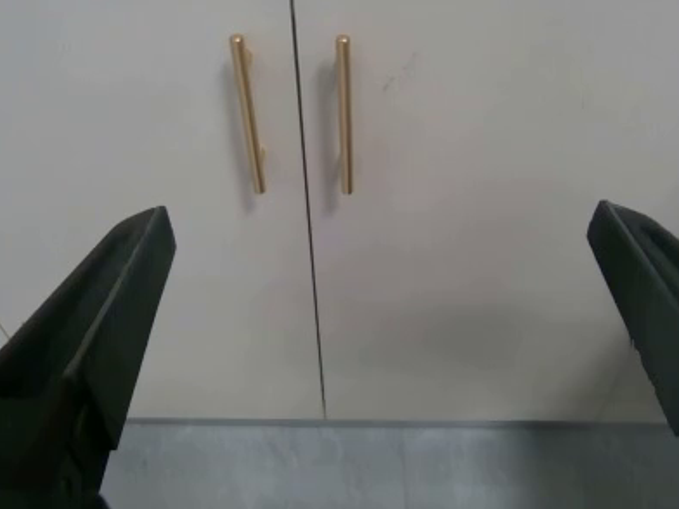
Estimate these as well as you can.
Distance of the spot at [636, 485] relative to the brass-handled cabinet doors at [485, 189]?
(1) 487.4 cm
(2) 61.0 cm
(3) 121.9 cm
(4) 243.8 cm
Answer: (2)
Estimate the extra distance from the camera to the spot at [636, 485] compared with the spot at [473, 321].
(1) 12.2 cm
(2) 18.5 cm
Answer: (2)
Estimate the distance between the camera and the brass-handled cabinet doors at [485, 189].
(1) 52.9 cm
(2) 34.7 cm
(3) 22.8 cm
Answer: (1)
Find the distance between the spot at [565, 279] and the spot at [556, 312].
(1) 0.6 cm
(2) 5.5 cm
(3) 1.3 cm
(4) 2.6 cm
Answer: (2)
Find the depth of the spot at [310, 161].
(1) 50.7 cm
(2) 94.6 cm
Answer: (1)
